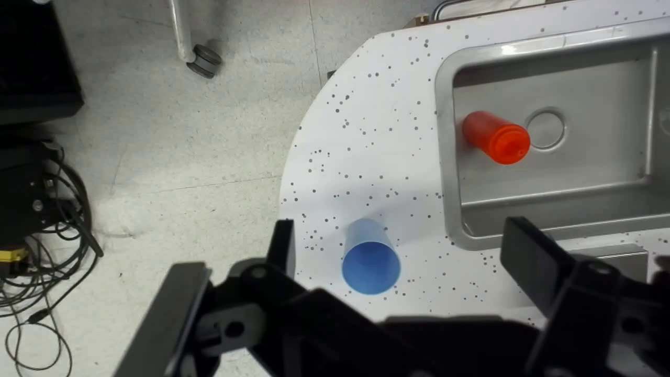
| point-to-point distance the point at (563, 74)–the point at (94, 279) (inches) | 45.3 |
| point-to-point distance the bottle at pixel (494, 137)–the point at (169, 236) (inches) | 34.8 |
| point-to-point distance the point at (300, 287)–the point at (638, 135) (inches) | 17.5 |
